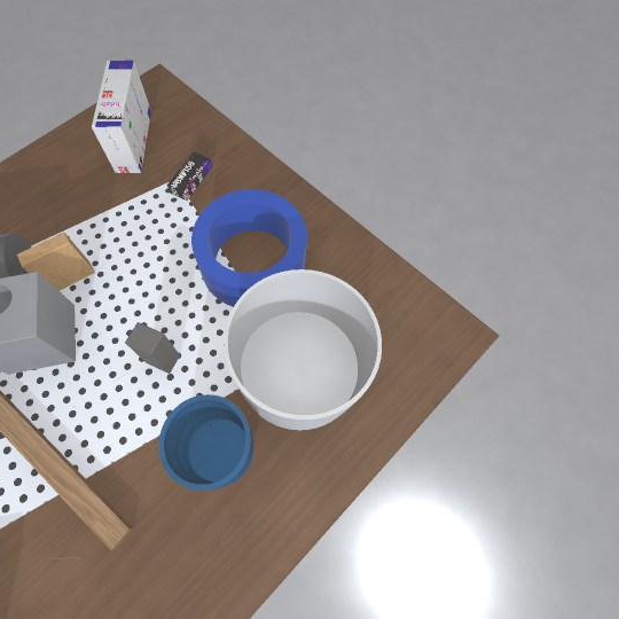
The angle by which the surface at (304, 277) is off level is 87°.
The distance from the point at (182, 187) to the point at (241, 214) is 8.1cm.
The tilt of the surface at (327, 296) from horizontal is 88°.
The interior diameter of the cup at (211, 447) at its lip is 5.7cm.
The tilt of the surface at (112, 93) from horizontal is 0°.
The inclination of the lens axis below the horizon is 67°.
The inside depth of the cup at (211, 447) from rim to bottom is 7.1cm.
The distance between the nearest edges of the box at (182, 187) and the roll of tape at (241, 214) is 5.2cm.
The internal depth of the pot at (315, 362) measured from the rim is 7.3cm.
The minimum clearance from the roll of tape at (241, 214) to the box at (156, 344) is 6.5cm.
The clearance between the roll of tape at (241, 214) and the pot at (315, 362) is 0.9cm.
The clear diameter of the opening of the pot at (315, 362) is 11.1cm.
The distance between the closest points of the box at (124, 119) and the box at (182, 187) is 4.6cm.
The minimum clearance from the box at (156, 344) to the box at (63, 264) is 10.5cm.
